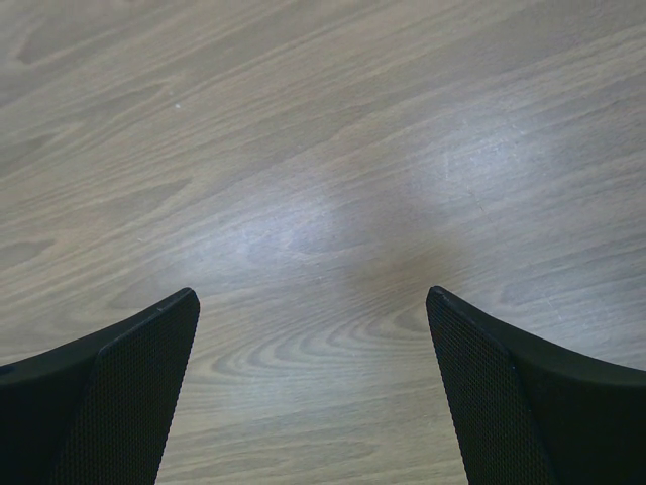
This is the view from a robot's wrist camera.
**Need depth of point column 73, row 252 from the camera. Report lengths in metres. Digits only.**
0.314

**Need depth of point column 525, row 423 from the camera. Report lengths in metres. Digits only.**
0.076

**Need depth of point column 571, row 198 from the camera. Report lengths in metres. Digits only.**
0.224

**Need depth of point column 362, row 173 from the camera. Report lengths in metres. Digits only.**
0.253

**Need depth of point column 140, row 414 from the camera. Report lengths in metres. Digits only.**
0.104

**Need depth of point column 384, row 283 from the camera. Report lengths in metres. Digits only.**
0.253

